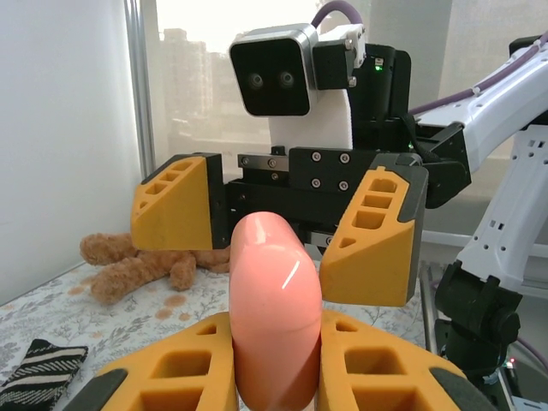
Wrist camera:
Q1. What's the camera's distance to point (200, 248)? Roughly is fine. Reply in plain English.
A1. Point (200, 248) appears at a camera distance of 20 centimeters.

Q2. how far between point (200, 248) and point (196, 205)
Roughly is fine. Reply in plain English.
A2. The actual distance between point (200, 248) and point (196, 205) is close to 3 centimeters.

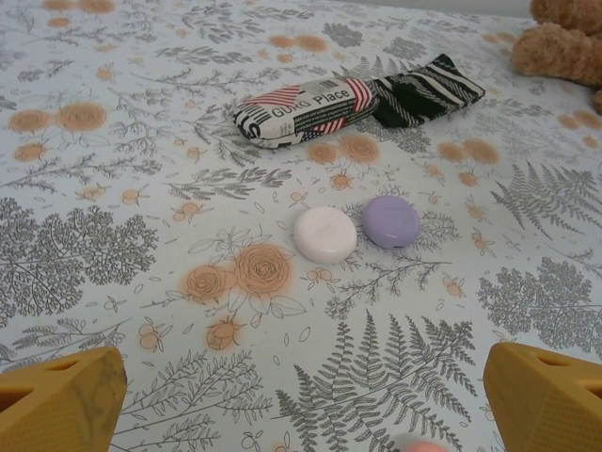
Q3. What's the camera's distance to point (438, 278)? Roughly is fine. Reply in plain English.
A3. Point (438, 278) appears at a camera distance of 30 centimeters.

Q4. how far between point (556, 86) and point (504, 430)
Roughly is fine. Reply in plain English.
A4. The actual distance between point (556, 86) and point (504, 430) is close to 62 centimeters.

